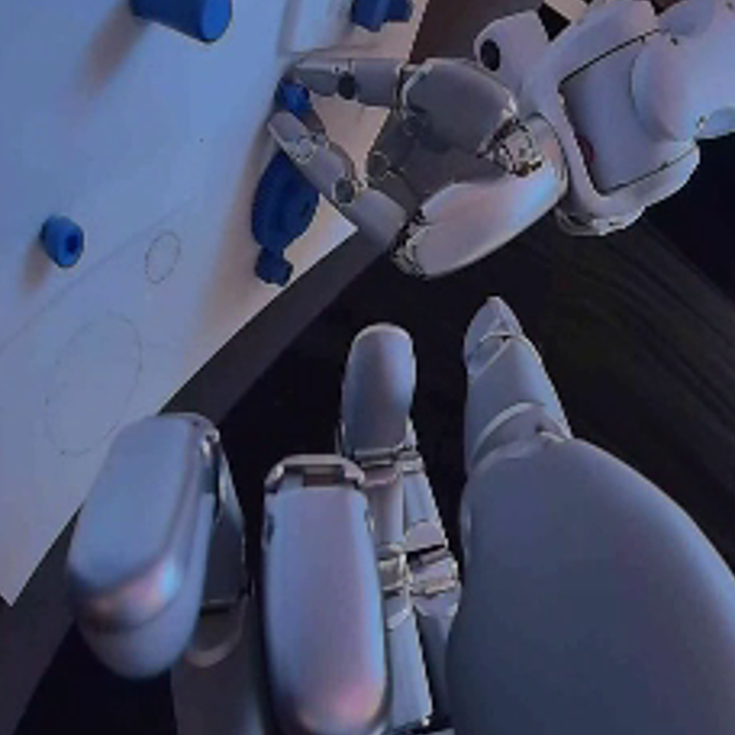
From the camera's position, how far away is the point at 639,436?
1.132 meters

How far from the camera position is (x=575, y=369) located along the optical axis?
1217 mm

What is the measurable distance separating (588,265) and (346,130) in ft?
5.388

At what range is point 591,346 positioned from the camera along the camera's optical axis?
4.341ft

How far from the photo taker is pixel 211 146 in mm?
224

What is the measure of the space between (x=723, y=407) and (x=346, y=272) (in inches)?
71.18

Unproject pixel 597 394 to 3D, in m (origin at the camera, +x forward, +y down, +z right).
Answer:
(1.182, 0.051, 0.687)

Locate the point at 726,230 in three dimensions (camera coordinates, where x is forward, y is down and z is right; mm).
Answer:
(2292, -906, 2392)

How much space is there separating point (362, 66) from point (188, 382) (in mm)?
195

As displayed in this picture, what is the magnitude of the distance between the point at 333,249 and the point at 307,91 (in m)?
0.200

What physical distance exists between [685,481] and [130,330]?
56.02 inches

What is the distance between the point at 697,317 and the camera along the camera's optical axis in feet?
6.236

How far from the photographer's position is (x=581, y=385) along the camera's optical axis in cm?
118.6

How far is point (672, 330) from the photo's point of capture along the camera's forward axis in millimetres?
1648

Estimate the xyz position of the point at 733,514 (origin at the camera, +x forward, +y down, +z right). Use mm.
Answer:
(1054, 363, 1208)

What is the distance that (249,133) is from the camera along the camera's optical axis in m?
0.247

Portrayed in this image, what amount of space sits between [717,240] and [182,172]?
10.884 ft

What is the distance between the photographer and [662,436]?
3.839 feet
